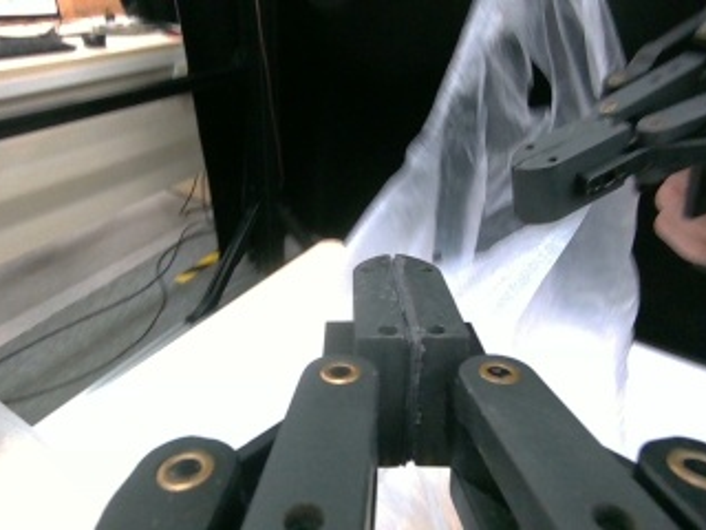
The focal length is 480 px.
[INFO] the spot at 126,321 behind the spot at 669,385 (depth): 3.2 ft
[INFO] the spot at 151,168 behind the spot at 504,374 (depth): 5.2 ft
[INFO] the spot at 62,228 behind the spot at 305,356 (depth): 3.1 ft
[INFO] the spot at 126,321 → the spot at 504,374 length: 5.1 ft
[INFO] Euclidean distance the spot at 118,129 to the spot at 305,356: 4.3 ft
